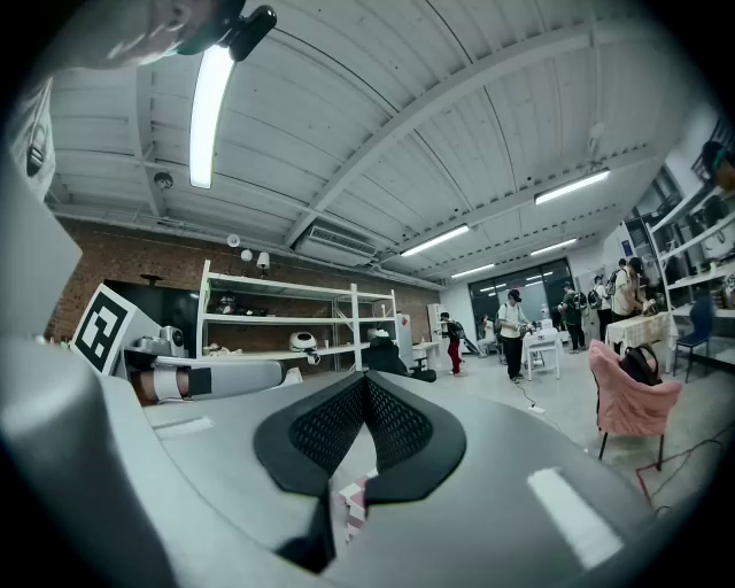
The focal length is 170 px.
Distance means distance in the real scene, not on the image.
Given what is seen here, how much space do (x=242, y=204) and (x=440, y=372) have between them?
5.073 m

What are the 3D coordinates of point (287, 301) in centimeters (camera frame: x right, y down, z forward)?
(-125.3, 23.4, 253.3)

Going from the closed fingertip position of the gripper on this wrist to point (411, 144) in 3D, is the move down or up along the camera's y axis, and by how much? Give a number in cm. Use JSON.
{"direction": "up", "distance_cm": 143.8}

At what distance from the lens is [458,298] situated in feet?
18.180

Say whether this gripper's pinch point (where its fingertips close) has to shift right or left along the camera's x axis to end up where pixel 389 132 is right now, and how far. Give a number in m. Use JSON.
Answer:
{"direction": "right", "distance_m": 0.178}

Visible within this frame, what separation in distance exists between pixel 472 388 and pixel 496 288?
362.6 centimetres

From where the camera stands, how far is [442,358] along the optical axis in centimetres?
440.4

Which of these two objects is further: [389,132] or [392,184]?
[392,184]

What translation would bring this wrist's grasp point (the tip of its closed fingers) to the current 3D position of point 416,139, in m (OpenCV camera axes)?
(0.460, -1.444, 1.208)

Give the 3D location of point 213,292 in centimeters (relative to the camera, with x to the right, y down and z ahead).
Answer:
(-201.9, 7.7, 180.2)

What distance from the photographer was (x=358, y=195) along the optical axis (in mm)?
2050

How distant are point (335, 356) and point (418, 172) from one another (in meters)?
2.949

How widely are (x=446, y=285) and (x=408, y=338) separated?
329.5 centimetres

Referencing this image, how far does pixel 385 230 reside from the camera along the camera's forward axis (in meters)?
2.887

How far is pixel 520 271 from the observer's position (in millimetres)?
4296

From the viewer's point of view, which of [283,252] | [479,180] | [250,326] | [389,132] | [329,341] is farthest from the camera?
[329,341]

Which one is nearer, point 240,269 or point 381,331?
point 240,269

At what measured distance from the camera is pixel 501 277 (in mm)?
4720

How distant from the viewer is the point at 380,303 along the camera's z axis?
142.78 inches

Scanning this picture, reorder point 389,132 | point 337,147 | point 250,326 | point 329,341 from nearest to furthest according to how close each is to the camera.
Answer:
1. point 389,132
2. point 337,147
3. point 250,326
4. point 329,341

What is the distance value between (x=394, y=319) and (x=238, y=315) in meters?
2.506

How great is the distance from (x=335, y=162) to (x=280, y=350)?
7.834ft

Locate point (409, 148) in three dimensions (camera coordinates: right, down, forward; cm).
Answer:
(40.7, -136.9, 142.7)

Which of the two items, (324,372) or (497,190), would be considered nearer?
(497,190)

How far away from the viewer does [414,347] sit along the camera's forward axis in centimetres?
401.5

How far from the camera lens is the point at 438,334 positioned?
502.7 cm

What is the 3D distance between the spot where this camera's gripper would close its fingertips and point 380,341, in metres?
2.621
